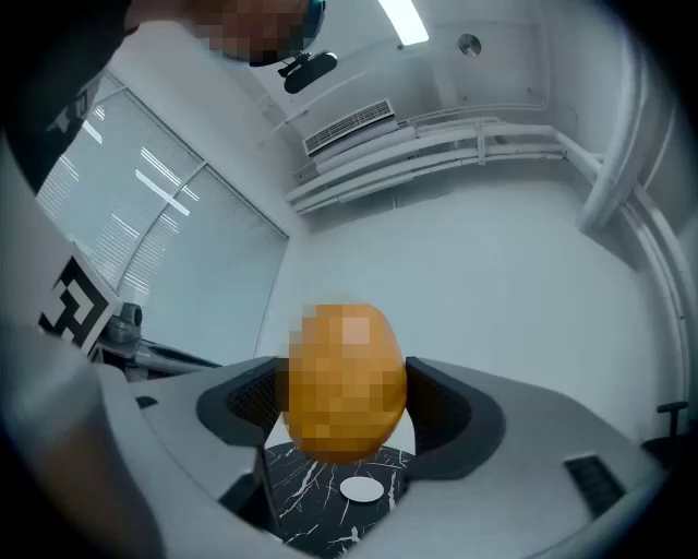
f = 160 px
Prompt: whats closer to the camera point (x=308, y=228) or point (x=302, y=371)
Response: point (x=302, y=371)

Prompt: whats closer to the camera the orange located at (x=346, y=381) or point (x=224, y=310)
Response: the orange located at (x=346, y=381)

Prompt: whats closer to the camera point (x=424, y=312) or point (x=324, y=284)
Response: point (x=424, y=312)

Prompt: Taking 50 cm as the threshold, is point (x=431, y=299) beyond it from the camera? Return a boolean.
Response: true

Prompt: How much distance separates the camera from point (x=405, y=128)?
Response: 106.7 cm

